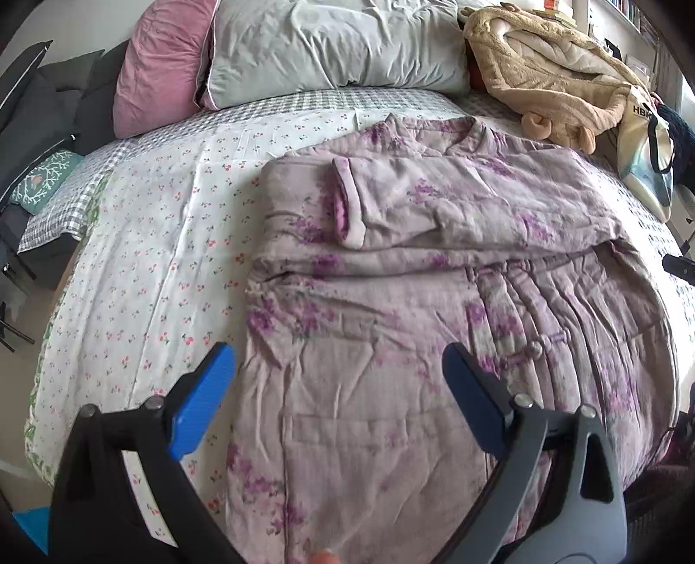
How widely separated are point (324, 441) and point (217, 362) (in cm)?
13.2

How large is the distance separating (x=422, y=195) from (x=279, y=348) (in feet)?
0.765

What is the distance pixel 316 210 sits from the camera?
0.993 ft

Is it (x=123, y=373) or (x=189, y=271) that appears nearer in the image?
(x=123, y=373)

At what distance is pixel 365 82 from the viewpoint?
0.616 metres

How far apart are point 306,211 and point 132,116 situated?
85.9 centimetres

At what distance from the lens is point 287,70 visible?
524 mm

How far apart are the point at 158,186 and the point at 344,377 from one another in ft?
1.627

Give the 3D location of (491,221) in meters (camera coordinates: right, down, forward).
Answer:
(0.160, -0.066, 0.261)

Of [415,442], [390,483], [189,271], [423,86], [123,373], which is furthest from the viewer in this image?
[423,86]

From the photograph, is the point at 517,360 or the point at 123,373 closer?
the point at 517,360

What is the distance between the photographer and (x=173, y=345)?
266mm

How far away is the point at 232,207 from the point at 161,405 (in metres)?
0.375

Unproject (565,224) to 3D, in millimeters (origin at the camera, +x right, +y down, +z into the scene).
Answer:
(279, -69, 251)

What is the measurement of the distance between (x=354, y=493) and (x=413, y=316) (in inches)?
6.43

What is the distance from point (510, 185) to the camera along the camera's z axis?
307 millimetres

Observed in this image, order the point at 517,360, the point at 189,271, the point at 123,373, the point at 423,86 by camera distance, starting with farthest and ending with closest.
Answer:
the point at 423,86
the point at 189,271
the point at 123,373
the point at 517,360

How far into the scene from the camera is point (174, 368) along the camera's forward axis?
0.818ft

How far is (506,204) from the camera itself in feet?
0.906

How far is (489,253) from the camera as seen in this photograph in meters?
0.265

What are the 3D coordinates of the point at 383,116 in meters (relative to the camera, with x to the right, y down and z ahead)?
(0.073, -0.326, 0.454)

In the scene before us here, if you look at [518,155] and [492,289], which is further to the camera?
[518,155]

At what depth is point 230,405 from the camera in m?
0.227
